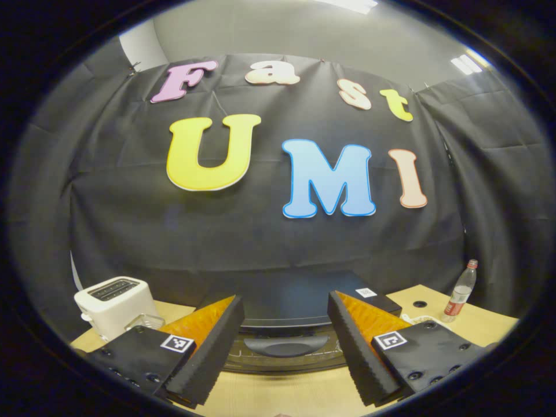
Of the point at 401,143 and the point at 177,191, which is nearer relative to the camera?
the point at 177,191

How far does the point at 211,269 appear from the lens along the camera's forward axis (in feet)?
1.819

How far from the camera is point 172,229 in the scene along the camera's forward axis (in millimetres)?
536

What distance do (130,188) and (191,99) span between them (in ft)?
1.666

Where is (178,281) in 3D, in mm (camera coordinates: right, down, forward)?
(-350, 286, 533)

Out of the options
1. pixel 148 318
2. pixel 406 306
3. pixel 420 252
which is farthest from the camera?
pixel 420 252

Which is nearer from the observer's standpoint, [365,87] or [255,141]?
[255,141]

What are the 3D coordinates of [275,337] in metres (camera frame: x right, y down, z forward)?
(-0.004, 0.212, 0.206)

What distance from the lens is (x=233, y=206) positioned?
0.579 meters

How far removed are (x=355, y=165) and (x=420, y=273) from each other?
639 millimetres

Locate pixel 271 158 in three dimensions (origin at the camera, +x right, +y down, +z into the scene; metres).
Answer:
(-0.021, -0.194, 0.617)

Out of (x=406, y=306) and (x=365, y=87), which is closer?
(x=406, y=306)

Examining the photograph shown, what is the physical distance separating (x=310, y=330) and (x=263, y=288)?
0.565 ft

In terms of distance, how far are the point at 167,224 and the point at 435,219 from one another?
1154 mm

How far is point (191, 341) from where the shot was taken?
62 mm

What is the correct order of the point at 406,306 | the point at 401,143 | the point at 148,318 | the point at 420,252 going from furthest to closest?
the point at 401,143 > the point at 420,252 > the point at 406,306 > the point at 148,318

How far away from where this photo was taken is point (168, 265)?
52.7 cm

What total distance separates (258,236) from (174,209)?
29.4 centimetres

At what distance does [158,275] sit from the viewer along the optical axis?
0.518 metres

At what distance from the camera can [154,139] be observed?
563 mm

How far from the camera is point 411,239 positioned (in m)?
0.639

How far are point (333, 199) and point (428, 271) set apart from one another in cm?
65.1

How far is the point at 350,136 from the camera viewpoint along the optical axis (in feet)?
2.237
